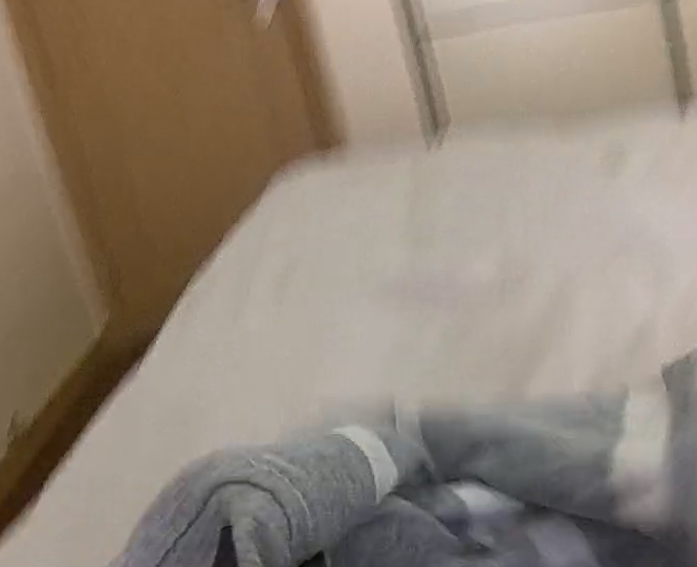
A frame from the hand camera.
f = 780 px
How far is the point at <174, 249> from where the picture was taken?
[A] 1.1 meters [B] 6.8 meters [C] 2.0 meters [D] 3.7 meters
[C] 2.0 meters
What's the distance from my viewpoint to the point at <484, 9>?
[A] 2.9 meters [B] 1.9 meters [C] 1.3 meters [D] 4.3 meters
[B] 1.9 meters
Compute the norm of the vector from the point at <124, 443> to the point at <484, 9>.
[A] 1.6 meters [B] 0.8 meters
[A] 1.6 meters
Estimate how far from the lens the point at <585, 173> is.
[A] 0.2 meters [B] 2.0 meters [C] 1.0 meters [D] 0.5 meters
[C] 1.0 meters
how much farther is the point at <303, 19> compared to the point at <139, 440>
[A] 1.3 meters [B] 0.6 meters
[A] 1.3 meters
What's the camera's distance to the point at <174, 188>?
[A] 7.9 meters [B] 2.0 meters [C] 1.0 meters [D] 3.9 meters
[B] 2.0 meters
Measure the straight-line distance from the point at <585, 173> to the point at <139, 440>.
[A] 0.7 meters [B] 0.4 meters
[A] 0.7 meters
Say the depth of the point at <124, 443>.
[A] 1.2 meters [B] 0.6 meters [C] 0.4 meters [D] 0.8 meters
[B] 0.6 meters
